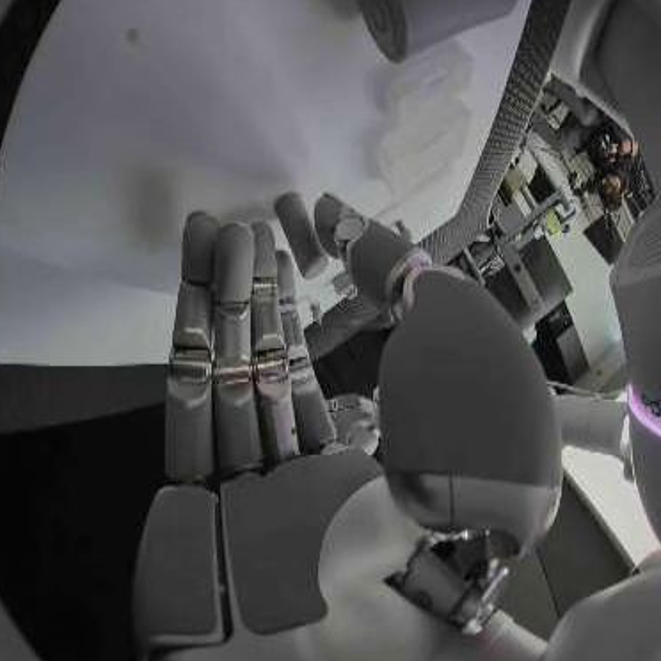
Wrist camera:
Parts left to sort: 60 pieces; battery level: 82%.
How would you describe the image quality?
The image is dim, slightly blurry and low in colour, with wide-angle distortion.
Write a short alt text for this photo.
A grey robotic hand with jointed fingers reaches over a pale work surface, with a cluttered room in the background.
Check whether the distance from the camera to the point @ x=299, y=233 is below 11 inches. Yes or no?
yes
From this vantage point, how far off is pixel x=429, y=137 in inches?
Pixel x=429, y=137 sits about 4.9 inches away.
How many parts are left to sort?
60 pieces
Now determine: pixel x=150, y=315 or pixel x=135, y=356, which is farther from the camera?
Pixel x=135, y=356 is the more distant one.
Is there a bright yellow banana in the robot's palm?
No, there is no banana in the palm.
